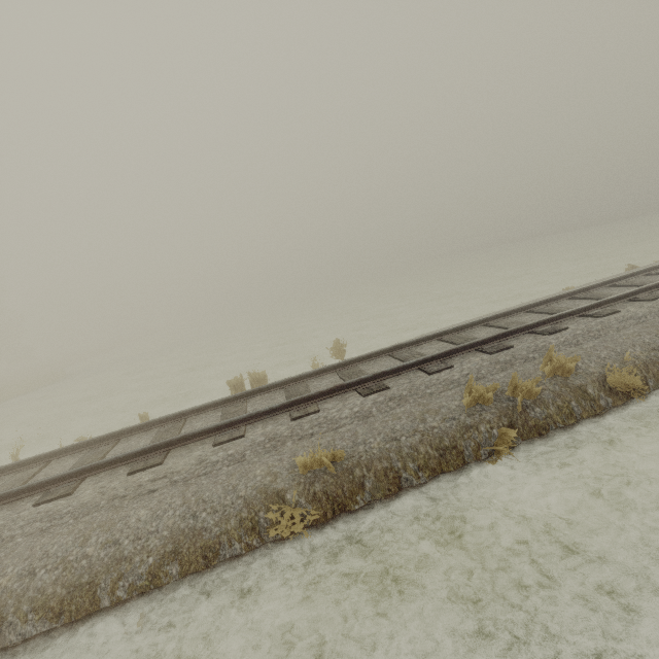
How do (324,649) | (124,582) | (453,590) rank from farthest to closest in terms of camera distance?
(124,582) → (453,590) → (324,649)

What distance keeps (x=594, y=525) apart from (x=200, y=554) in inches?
192

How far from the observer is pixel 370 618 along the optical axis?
3613 millimetres

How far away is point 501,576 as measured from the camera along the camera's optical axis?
370 cm

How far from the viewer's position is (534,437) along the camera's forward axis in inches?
196

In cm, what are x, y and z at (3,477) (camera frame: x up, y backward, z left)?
(-308, -688, 680)

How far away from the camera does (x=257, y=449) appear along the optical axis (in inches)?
215

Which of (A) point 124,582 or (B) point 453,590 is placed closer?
(B) point 453,590

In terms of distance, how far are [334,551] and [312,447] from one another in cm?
142

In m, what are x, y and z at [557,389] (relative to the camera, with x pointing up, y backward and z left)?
(-0.98, -5.35, -3.70)

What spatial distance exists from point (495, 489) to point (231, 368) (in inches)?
607

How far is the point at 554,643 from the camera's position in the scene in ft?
9.87

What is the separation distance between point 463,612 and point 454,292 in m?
23.0

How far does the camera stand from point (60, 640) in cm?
376

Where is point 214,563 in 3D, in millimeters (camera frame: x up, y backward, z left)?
(-2935, -4129, 1439)

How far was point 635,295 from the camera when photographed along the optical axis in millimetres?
8008

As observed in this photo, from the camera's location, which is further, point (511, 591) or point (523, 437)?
point (523, 437)

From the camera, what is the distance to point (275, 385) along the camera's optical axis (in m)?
7.89

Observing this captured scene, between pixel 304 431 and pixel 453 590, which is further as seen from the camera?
pixel 304 431

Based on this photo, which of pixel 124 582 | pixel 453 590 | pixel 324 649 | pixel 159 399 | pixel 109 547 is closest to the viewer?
pixel 324 649
